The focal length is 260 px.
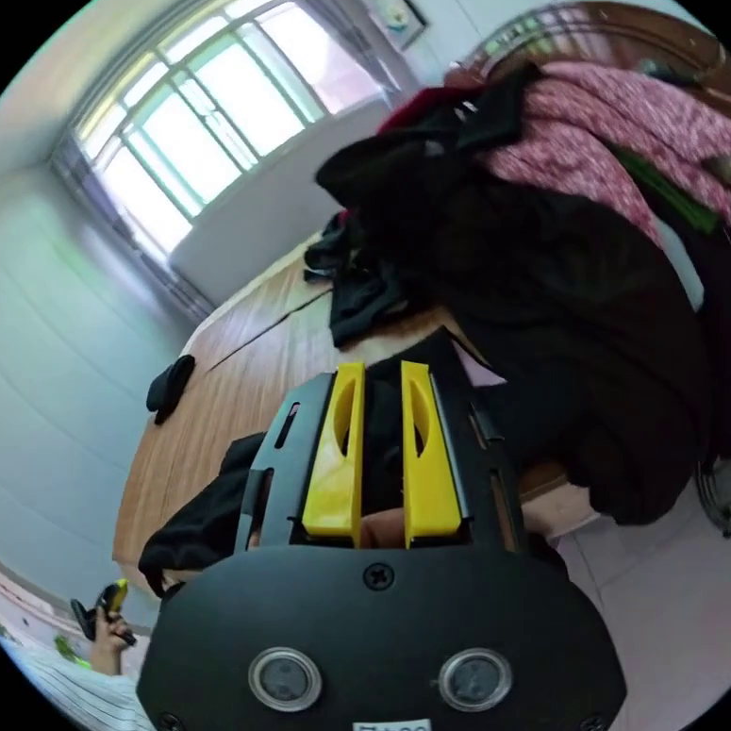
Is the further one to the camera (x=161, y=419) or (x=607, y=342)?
(x=161, y=419)

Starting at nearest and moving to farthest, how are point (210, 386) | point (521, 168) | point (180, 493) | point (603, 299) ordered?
point (603, 299) → point (521, 168) → point (180, 493) → point (210, 386)

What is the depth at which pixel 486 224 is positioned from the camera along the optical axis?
1.307 ft

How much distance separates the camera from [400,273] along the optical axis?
628mm

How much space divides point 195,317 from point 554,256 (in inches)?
127.09

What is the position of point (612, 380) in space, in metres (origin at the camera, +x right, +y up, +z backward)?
(0.300, -0.015, -0.229)

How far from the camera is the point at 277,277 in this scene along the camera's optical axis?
1.554 meters

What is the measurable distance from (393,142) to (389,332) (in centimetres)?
46.5

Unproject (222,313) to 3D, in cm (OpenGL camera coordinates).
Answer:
(-110.3, 40.1, -183.7)

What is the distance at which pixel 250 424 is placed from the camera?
2.364 ft

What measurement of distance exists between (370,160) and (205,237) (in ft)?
8.467

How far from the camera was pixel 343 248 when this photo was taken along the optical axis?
927 mm

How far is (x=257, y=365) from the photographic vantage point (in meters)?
0.933

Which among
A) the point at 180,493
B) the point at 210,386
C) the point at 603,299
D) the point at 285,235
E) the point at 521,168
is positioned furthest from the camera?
the point at 285,235

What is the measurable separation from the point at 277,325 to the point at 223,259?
198.5 cm

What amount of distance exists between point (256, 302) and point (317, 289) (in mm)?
622

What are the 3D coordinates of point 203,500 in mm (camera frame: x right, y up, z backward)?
(-440, -350, -570)

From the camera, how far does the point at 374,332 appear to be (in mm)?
675

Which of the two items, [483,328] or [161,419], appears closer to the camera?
[483,328]

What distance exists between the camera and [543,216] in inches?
11.55

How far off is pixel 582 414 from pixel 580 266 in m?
0.192

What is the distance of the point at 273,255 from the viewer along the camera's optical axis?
239.8 centimetres
